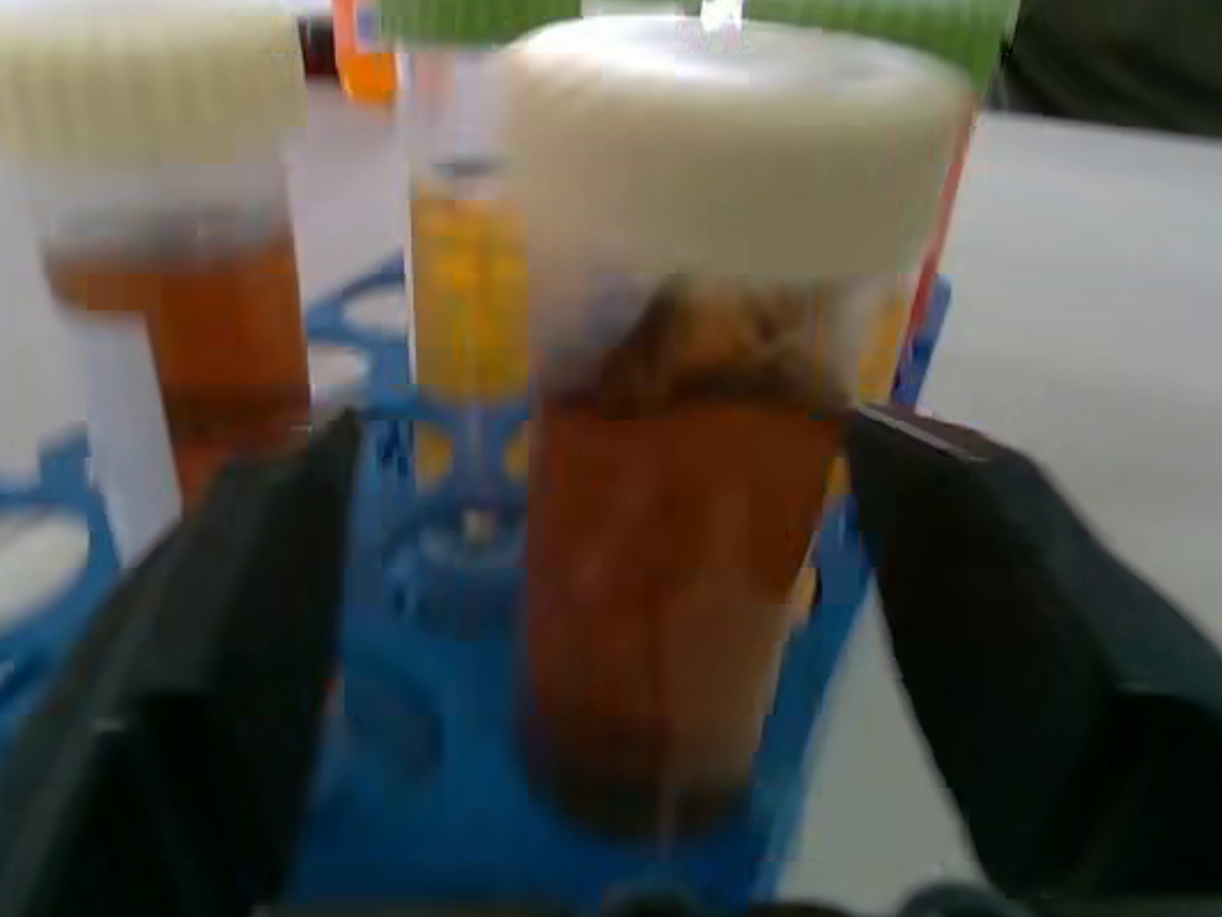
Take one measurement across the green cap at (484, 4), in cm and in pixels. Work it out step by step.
Real span ≈ 3.3 cm
Endpoints: (380, 4), (579, 4)
Span in pixels = 579 − 380 = 199 px
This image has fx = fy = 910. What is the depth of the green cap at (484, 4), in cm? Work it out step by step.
Distance = focal length × real span ÷ span in pixels = 910 × 3.3 ÷ 199 = 15.1 cm
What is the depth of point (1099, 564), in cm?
6.8
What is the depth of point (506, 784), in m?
0.10
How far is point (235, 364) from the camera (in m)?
0.10
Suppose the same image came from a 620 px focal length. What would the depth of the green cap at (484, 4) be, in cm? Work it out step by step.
Distance = focal length × real span ÷ span in pixels = 620 × 3.3 ÷ 199 = 10.3 cm
